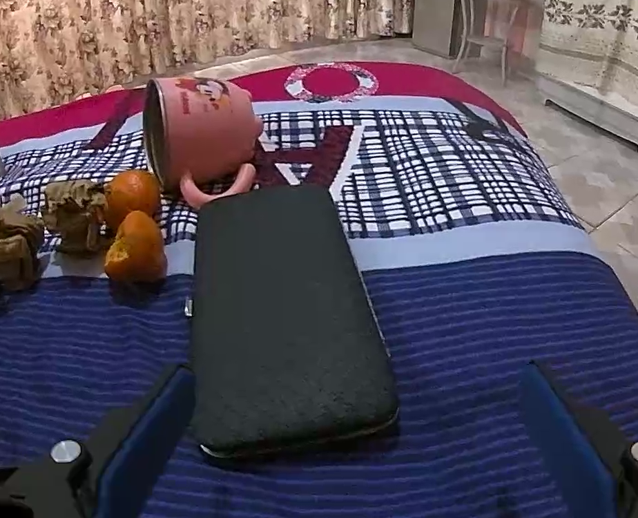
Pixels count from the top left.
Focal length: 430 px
**Question:** Compared with the bed near (491, 342), is the spot at pixel (387, 21) closer to the camera? Write 1 for yes and 0 for no.
**Answer:** 0

**Question:** How far apart, point to point, are the spot at pixel (110, 217) and the bed near (491, 342)?
**Answer:** I'd say 0.7 ft.

**Question:** In this picture, how far from the camera is the spot at pixel (110, 217)?
**Answer:** About 0.8 ft from the camera.

